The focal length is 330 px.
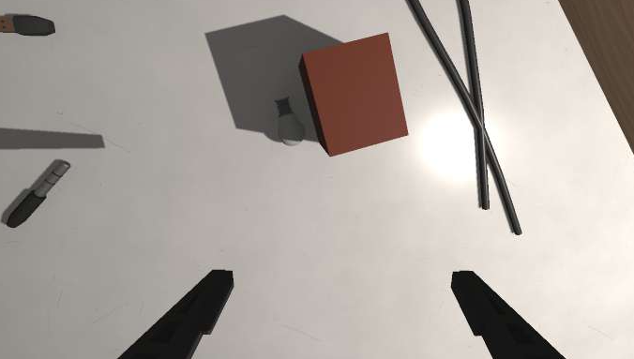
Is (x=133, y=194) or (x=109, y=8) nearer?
(x=109, y=8)

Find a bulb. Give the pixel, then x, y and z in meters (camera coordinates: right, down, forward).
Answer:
[289,124], at (-0.018, -0.039, 0.234)

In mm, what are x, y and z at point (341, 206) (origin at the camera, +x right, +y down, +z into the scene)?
(22, 22, 270)

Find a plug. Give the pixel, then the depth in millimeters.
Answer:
(37,196), 242 millimeters

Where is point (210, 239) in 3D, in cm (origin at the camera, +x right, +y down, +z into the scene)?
(-8.2, 4.7, 26.7)

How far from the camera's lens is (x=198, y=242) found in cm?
26.7

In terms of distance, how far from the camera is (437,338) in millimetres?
309

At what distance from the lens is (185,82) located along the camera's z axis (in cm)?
23.9

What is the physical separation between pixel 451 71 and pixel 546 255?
0.654 feet

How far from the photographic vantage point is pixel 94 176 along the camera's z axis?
0.249 meters

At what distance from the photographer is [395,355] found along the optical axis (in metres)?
0.309

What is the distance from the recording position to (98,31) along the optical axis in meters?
0.228

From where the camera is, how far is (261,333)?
29.1 cm

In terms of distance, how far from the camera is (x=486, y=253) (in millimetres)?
293

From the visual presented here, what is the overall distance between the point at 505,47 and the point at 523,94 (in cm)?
4.2

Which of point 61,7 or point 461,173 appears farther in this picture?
point 461,173

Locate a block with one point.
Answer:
(354,94)

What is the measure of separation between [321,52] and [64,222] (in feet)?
0.734

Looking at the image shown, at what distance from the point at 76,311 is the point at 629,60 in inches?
27.50
